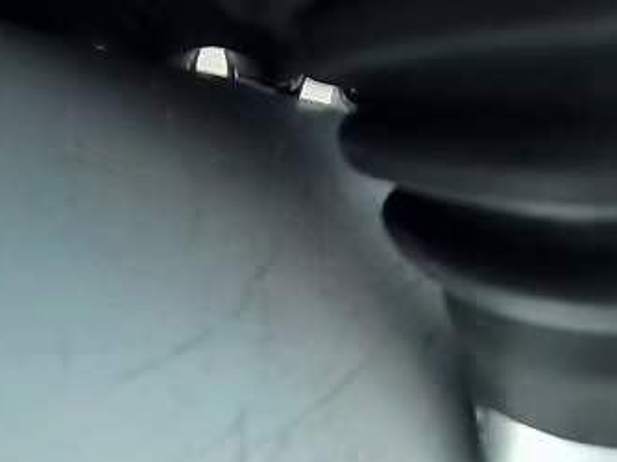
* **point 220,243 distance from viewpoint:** 7 cm.
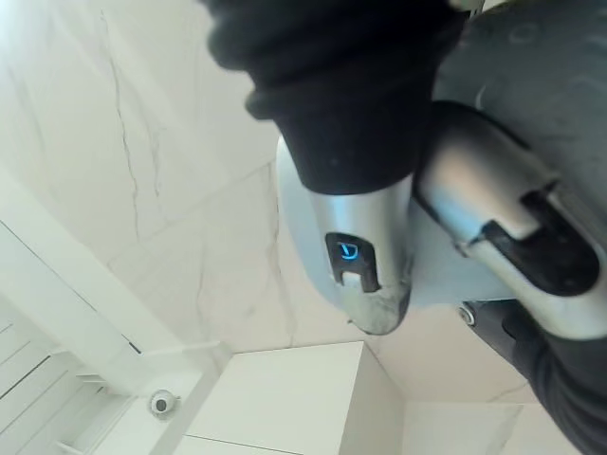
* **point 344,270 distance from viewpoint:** 9 cm.
